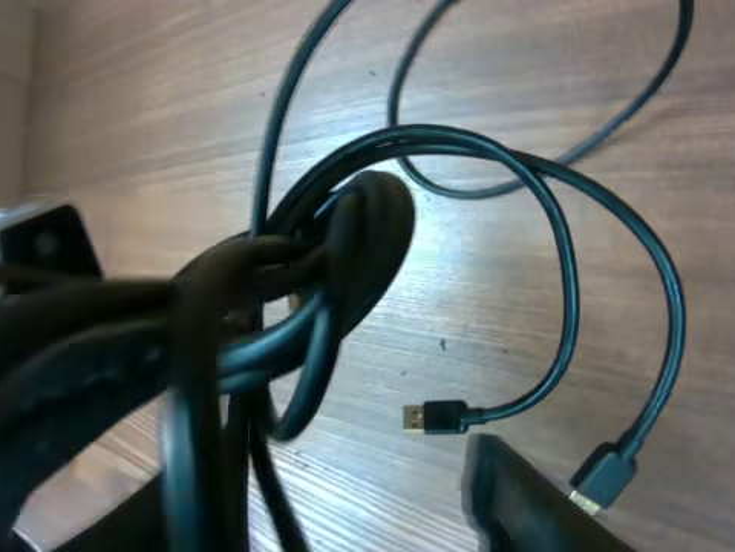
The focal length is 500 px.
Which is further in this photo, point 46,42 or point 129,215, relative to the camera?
point 46,42

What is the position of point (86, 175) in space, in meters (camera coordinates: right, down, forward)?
(-0.362, -0.129, 0.629)

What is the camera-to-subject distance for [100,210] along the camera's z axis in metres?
0.607

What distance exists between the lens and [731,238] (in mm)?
257

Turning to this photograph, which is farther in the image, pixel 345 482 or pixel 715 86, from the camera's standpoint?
pixel 345 482

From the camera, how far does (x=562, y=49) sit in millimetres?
305

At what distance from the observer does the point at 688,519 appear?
0.265 metres

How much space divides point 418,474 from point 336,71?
12.53 inches

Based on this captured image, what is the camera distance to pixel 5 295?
140 mm

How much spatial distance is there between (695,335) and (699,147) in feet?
0.326

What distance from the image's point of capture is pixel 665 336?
0.273m

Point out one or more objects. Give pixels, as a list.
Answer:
- cords (241, 307)

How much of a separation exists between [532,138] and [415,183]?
0.085 m

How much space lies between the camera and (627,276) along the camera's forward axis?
0.930 feet

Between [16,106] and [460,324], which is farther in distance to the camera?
[16,106]

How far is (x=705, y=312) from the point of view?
263mm

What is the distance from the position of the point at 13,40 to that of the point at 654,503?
0.936 metres

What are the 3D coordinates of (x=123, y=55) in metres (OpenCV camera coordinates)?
(-0.294, -0.264, 0.587)
